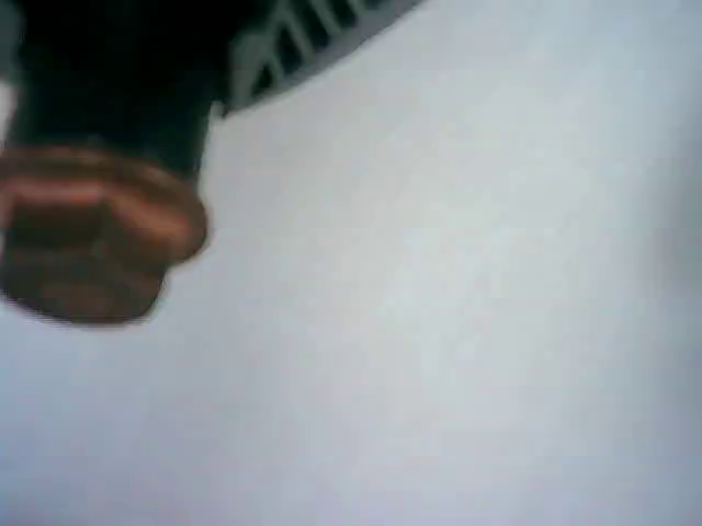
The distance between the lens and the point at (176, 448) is 27.3 centimeters.
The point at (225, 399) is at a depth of 27.9 centimeters.
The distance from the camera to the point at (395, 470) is 24.8 centimeters.
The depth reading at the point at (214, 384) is 28.4 centimeters.
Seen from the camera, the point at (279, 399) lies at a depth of 27.4 centimeters.
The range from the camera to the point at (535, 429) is 24.5 centimeters.
